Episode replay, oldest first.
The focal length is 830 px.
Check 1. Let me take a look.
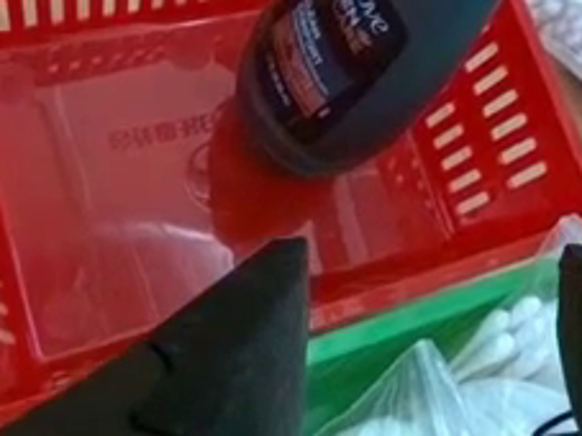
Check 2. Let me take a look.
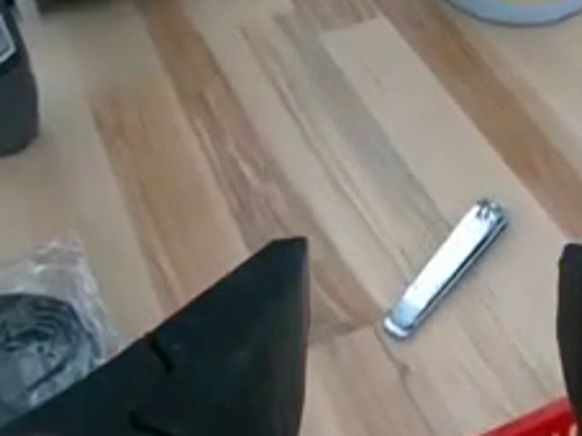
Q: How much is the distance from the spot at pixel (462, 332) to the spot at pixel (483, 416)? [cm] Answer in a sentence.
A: Going straight from the spot at pixel (462, 332) to the spot at pixel (483, 416) covers 3.7 centimeters.
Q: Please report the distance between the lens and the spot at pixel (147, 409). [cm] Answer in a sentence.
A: The spot at pixel (147, 409) lies at roughly 6.5 centimeters from the camera.
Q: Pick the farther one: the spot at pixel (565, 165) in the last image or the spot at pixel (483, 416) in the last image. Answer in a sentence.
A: Of the pair the spot at pixel (565, 165) in the last image and the spot at pixel (483, 416) in the last image, the one farther out is the spot at pixel (565, 165) in the last image.
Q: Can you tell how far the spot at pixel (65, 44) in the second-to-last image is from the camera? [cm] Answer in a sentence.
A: Relative to the camera, the spot at pixel (65, 44) in the second-to-last image sits at a depth of 23.5 centimeters.
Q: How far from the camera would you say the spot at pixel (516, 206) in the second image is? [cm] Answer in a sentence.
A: Looking through the camera, the spot at pixel (516, 206) in the second image is about 38.3 centimeters away.
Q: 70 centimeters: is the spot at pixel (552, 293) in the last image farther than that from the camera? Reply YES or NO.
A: NO.
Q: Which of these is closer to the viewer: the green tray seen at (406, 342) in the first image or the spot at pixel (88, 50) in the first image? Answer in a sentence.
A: Between the spot at pixel (88, 50) in the first image and the green tray seen at (406, 342) in the first image, the nearer to the camera turns out to be the green tray seen at (406, 342) in the first image.
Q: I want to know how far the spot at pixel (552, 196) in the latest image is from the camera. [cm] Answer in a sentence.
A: The range from the camera to the spot at pixel (552, 196) in the latest image is 38.5 centimeters.
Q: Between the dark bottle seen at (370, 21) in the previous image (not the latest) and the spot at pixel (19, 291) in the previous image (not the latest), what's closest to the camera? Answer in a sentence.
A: The dark bottle seen at (370, 21) in the previous image (not the latest) and the spot at pixel (19, 291) in the previous image (not the latest) differ in depth, and the closer of them is the dark bottle seen at (370, 21) in the previous image (not the latest).
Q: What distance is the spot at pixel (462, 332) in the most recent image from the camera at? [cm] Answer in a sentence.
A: The spot at pixel (462, 332) in the most recent image lies at roughly 34.2 centimeters from the camera.
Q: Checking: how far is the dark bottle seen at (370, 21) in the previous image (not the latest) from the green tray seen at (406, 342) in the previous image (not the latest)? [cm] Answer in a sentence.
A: A straight line from the dark bottle seen at (370, 21) in the previous image (not the latest) to the green tray seen at (406, 342) in the previous image (not the latest) would be 7.0 centimeters long.
